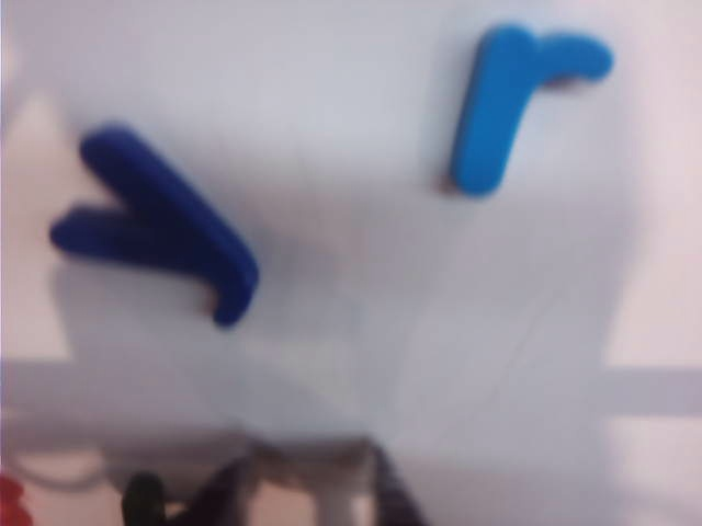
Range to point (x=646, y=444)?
about 4.1 in
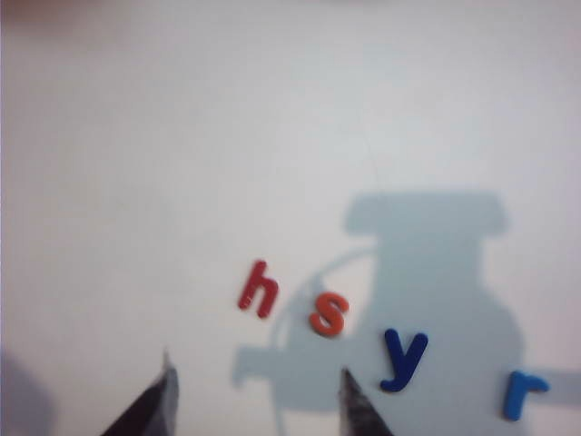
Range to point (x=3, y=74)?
about 13.8 in
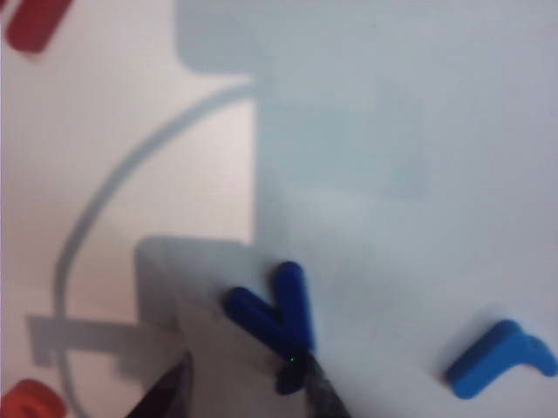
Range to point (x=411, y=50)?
about 3.4 in
